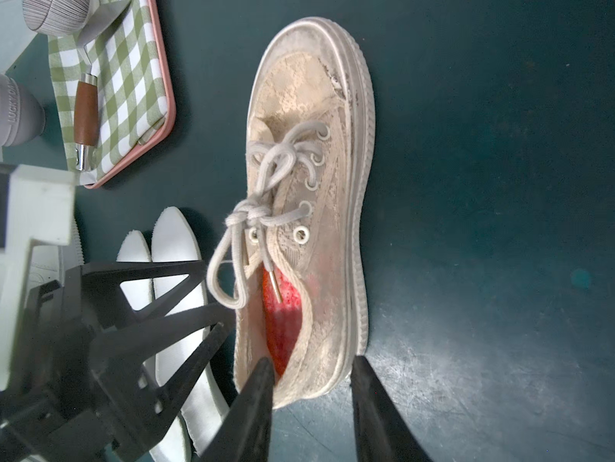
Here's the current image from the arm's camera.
1. Does the part of the pink tray near (139, 149) fall inside the right half of the frame?
no
2. Suppose a robot drags the pink tray near (139, 149) a little to the right. Relative to the image, is that toward the centre or away from the centre?
toward the centre
